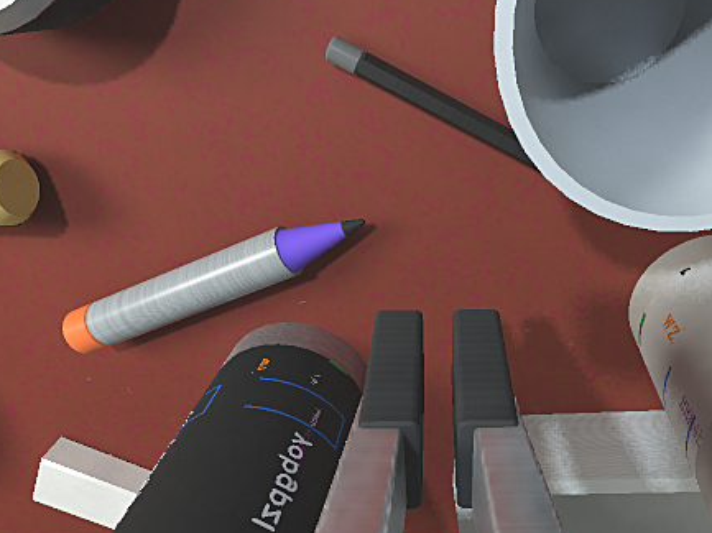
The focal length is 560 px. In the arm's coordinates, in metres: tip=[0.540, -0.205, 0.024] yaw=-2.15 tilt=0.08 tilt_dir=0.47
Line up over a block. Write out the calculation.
Block: at (87, 482)
Going straight down, the gripper lands at: (452, 218)
Offset right in the image ~ -0.159 m
Offset up in the image ~ -0.123 m
Image right, in the arm's axes = (cos(yaw), sin(yaw)) = (cos(-2.15), sin(-2.15)) = (-0.547, -0.837)
Image up, in the arm's axes = (-sin(yaw), cos(yaw)) = (0.837, -0.547)
Move = offset right * image right + offset up * image up = -0.159 * (-0.547, -0.837) + (-0.123) * (0.837, -0.547) = (-0.016, 0.200) m
New position = tip + move = (0.540, -0.205) + (-0.016, 0.200) = (0.524, -0.005) m
Distance to move = sqrt((-0.016)**2 + 0.200**2) = 0.201 m
Lined up to begin with (within 0.02 m)? 0.201 >= 0.02, so no
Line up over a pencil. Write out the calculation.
Pencil: at (426, 97)
Going straight down, the gripper lands at: (452, 218)
Offset right in the image ~ -0.008 m
Offset up in the image ~ 0.041 m
Image right, in the arm's axes = (cos(yaw), sin(yaw)) = (cos(-2.15), sin(-2.15)) = (-0.547, -0.837)
Image up, in the arm's axes = (-sin(yaw), cos(yaw)) = (0.837, -0.547)
Move = offset right * image right + offset up * image up = -0.008 * (-0.547, -0.837) + 0.041 * (0.837, -0.547) = (0.039, -0.016) m
New position = tip + move = (0.540, -0.205) + (0.039, -0.016) = (0.579, -0.221) m
Distance to move = sqrt(0.039**2 + (-0.016)**2) = 0.042 m
Lined up to begin with (within 0.02 m)? 0.042 >= 0.02, so no
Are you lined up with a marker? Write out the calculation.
Marker: at (201, 285)
Going straight down, the gripper lands at: (452, 218)
Offset right in the image ~ -0.086 m
Offset up in the image ~ -0.020 m
Image right, in the arm's axes = (cos(yaw), sin(yaw)) = (cos(-2.15), sin(-2.15)) = (-0.547, -0.837)
Image up, in the arm's axes = (-sin(yaw), cos(yaw)) = (0.837, -0.547)
Move = offset right * image right + offset up * image up = -0.086 * (-0.547, -0.837) + (-0.020) * (0.837, -0.547) = (0.030, 0.083) m
New position = tip + move = (0.540, -0.205) + (0.030, 0.083) = (0.570, -0.122) m
Distance to move = sqrt(0.030**2 + 0.083**2) = 0.088 m
Lined up (within 0.02 m)? 0.088 >= 0.02, so no
